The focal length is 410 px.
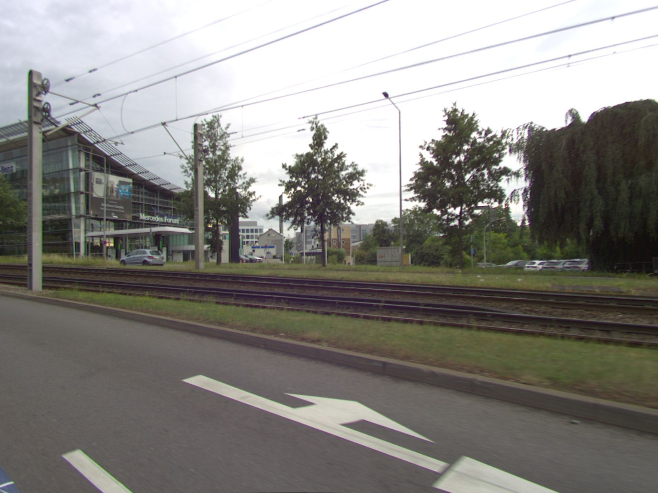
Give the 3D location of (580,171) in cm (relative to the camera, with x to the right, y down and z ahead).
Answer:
(1436, -419, 2480)

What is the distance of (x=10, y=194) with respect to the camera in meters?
49.9

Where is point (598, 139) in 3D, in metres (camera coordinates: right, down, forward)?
(15.32, -5.93, 24.69)

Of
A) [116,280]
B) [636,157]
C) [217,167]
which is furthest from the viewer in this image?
[217,167]

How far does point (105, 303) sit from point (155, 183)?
72.0 m

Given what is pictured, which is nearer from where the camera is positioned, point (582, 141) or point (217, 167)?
point (582, 141)

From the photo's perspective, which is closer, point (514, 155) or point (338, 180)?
point (514, 155)

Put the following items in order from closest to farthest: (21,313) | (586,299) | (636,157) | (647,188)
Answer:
(21,313)
(586,299)
(647,188)
(636,157)

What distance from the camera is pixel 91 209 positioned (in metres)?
64.7

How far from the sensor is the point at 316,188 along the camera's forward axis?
31721 mm

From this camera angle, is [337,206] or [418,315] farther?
[337,206]

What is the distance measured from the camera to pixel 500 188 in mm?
26405

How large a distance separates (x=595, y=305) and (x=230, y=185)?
3078cm

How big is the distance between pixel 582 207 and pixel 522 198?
4332mm

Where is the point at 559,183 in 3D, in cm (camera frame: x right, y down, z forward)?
(1284, -341, 2405)

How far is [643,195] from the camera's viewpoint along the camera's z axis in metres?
22.6

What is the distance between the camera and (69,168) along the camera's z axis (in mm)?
62868

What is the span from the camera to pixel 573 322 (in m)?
8.27

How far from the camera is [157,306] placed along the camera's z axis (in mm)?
9404

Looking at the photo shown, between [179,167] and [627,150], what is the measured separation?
3074 cm

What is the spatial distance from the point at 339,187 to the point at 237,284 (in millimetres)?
15739

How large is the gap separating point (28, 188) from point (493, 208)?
24275mm

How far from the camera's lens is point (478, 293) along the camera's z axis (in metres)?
12.2
